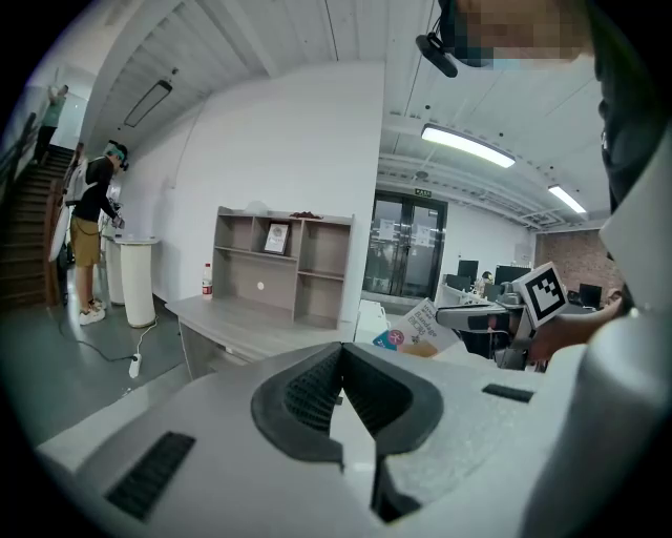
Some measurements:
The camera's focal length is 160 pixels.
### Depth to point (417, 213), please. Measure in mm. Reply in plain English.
Point (417, 213) sits 3431mm from the camera.

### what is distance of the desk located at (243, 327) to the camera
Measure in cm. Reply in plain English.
From the lens, the desk located at (243, 327) is about 64.9cm away.

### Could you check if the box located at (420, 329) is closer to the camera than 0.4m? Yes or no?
Yes

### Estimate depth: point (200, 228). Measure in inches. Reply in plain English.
Looking through the camera, point (200, 228) is about 40.5in away.

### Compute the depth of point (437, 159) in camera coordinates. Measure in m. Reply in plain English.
Relative to the camera, point (437, 159) sits at a depth of 2.130m.

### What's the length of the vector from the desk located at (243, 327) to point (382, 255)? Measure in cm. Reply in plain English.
distance from the desk located at (243, 327) to point (382, 255) is roughly 337.2cm

